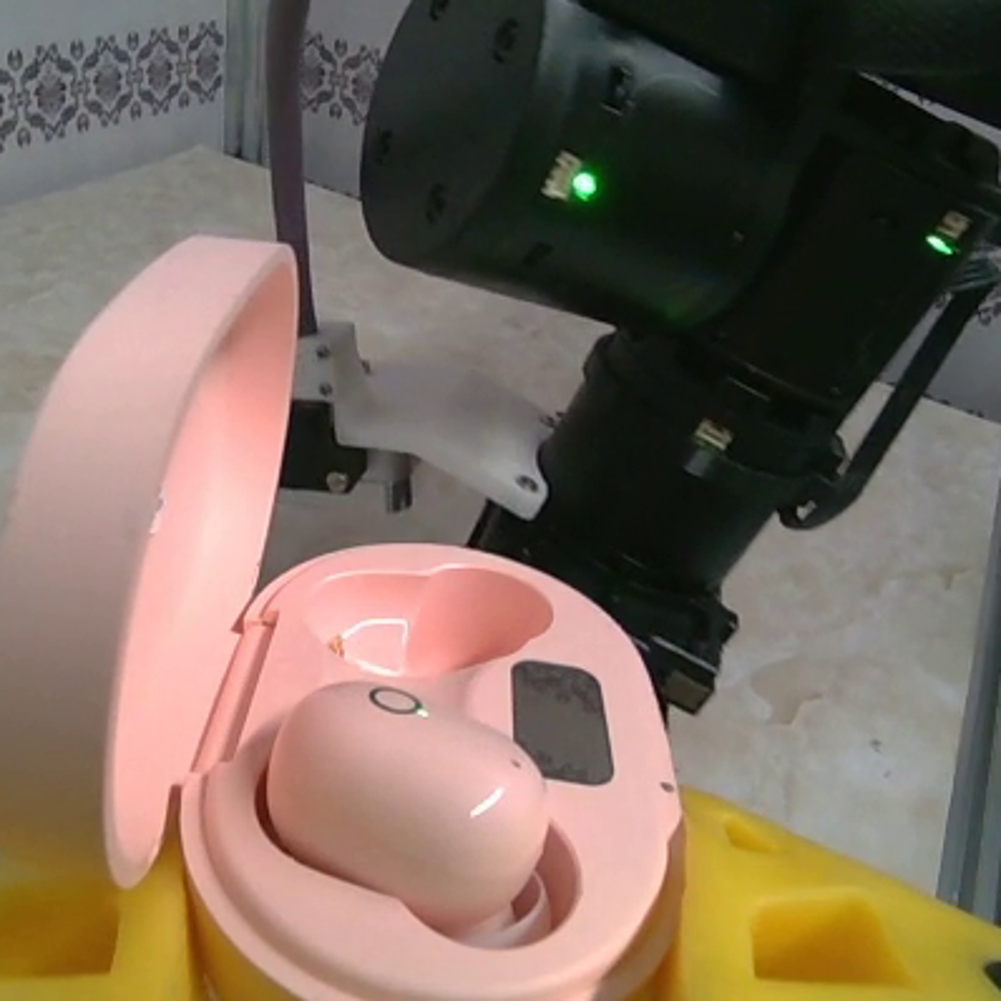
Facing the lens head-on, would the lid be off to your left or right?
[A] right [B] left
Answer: A
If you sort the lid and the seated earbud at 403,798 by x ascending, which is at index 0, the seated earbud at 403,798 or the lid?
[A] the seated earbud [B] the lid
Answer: B
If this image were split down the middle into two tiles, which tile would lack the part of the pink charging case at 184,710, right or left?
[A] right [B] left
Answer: A
